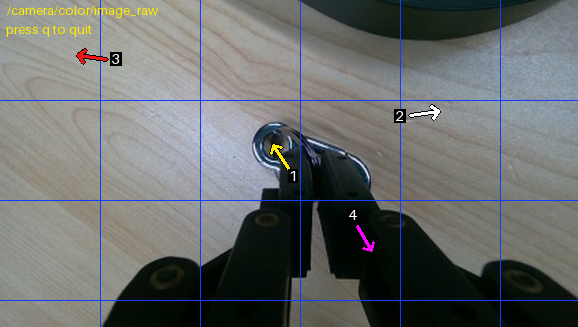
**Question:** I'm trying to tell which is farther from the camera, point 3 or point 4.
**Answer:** point 3

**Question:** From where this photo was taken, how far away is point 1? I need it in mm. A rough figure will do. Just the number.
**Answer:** 123

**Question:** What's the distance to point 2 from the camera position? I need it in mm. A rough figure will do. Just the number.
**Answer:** 108

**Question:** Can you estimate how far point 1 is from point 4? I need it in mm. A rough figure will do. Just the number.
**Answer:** 66

